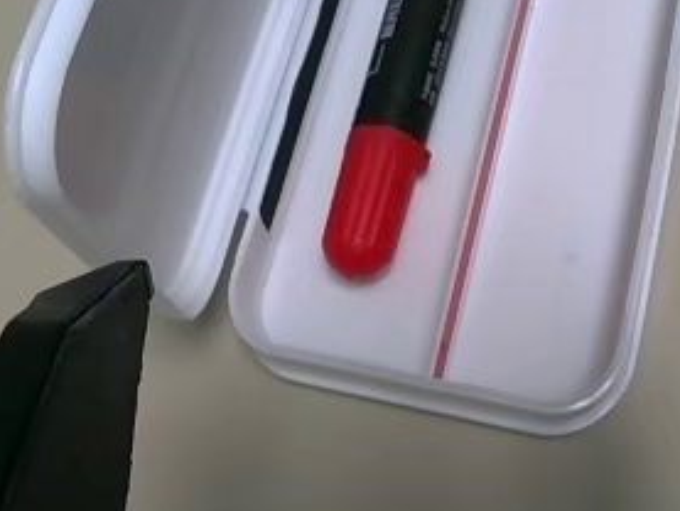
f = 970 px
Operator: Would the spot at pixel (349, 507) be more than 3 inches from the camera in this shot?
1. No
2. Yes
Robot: 2.
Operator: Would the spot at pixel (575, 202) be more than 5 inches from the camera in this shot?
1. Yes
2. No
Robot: 1.
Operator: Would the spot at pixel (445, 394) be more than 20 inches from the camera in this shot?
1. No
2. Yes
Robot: 1.
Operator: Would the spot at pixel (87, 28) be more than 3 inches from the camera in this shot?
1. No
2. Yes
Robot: 2.
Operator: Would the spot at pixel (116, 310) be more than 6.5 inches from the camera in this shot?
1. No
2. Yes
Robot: 1.
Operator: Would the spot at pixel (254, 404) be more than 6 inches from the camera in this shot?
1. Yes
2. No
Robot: 1.
